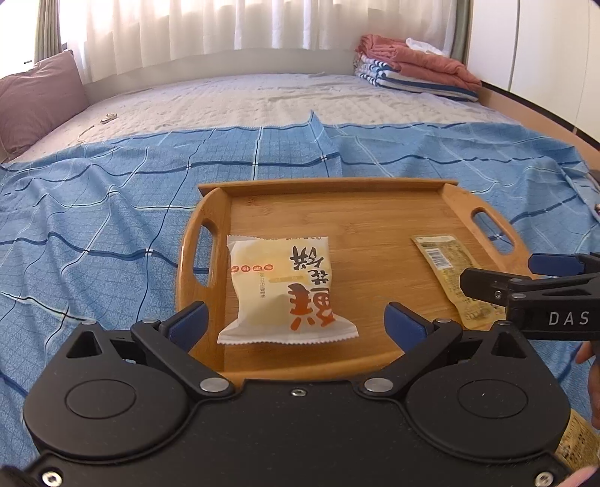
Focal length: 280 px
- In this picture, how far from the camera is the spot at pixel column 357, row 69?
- 1.303 meters.
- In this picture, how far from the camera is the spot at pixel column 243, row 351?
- 0.188 meters.
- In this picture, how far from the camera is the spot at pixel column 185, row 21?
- 0.997 meters.
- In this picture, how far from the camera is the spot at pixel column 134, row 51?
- 1.026 meters.
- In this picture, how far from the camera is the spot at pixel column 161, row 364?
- 0.067 meters.
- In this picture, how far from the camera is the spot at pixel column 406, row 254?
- 0.278 meters.
